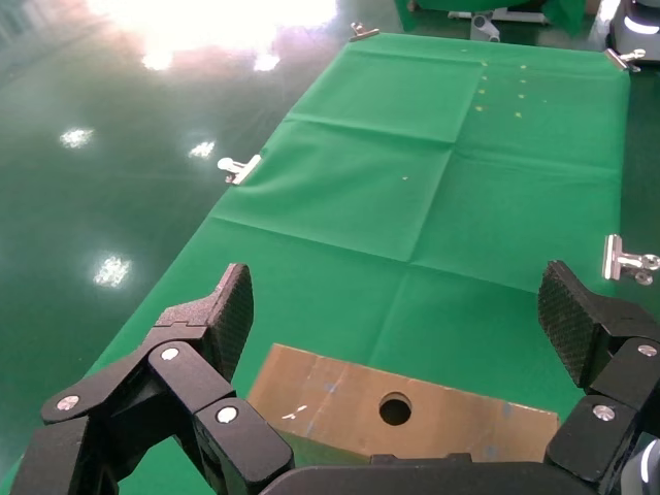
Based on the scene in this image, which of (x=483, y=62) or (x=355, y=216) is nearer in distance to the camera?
(x=355, y=216)

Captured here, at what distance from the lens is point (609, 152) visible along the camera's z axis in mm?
679

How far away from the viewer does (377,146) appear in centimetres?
74.8

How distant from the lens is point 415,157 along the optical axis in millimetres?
723

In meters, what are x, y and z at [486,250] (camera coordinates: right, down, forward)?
(0.215, 0.004, 0.602)

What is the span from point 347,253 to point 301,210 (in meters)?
0.107

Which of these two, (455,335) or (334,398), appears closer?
(334,398)

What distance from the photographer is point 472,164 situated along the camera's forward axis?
2.298 feet

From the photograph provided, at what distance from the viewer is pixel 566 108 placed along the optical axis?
756 millimetres

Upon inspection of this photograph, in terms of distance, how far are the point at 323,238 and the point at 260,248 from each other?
0.298ft

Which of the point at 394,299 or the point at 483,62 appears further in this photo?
the point at 483,62

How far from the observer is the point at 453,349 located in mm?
525

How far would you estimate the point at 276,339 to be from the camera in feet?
1.839

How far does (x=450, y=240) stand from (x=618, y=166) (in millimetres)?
304

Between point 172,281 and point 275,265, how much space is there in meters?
0.142

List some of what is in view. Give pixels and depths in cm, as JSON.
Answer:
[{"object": "cardboard box", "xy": [339, 401], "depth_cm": 26.8}]

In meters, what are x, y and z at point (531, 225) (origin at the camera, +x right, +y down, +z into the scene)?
(0.287, -0.032, 0.617)

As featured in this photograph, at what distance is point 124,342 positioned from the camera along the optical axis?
0.587 meters
